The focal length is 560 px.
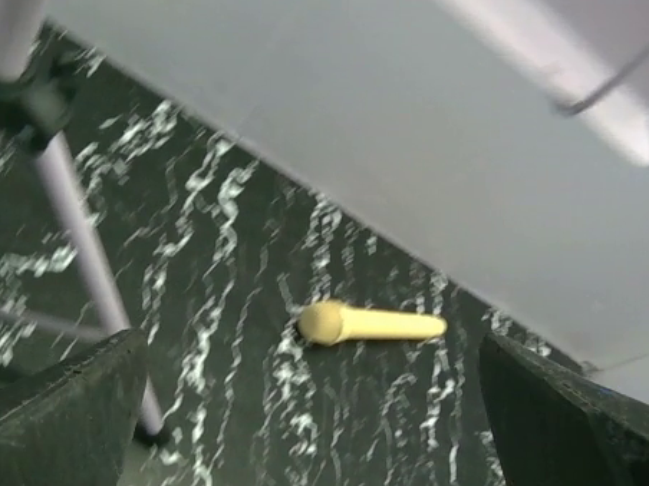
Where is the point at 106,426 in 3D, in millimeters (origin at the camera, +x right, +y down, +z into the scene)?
(-48, 40, 121)

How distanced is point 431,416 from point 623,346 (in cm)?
47.1

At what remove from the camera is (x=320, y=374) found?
0.623m

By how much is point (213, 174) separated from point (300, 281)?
0.539ft

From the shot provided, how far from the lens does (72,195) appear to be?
28.8cm

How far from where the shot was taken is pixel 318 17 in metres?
0.604

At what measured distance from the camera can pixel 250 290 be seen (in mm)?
621

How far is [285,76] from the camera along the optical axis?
0.658 m

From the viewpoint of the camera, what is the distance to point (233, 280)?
61.2cm

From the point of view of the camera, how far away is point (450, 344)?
793 mm

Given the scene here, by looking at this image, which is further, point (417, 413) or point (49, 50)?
point (417, 413)

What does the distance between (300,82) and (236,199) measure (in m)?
0.156

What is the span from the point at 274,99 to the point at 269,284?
8.74 inches

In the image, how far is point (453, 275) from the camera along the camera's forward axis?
0.876 meters

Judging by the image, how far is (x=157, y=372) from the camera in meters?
0.506

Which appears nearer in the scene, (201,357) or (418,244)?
(201,357)

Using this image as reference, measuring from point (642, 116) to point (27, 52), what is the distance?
23.9 centimetres

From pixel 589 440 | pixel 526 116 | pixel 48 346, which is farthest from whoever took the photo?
pixel 526 116

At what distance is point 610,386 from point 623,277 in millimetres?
265

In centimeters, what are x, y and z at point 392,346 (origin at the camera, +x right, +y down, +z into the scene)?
(8.8, 13.3, 71.8)

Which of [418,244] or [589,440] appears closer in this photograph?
[589,440]

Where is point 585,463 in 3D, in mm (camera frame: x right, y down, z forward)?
(43, 37, 91)

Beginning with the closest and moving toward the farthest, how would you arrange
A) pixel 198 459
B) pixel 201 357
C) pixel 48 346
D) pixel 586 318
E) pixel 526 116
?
pixel 48 346 → pixel 198 459 → pixel 201 357 → pixel 526 116 → pixel 586 318
